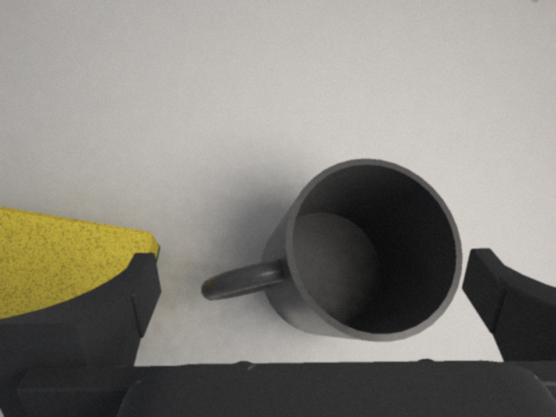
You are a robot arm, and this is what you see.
Question: What's the distance from the claw tips to the sponge seen at <60, 257>, in cm? Number only.
Answer: 14.2

Question: Is 20 centimeters more than the distance from the fingertips to the mug?
Answer: Yes.

Question: Sideways distance, fingertips to point <216, 140>, in cm?
Answer: 5.1 to the left

Question: How far is it, along the gripper's heading, from the fingertips to point <459, 151>, in cm? Number only.
Answer: 18.0

Question: Euclidean distance, fingertips → point <154, 167>, in cm? Number only.
Answer: 16.7

Question: In this picture, point <459, 151> is left of the gripper or right?
Answer: right

Question: How far is point <216, 140> beyond where the jaws currently end, along the gripper axis, in cm? Number only.
Answer: 15.8

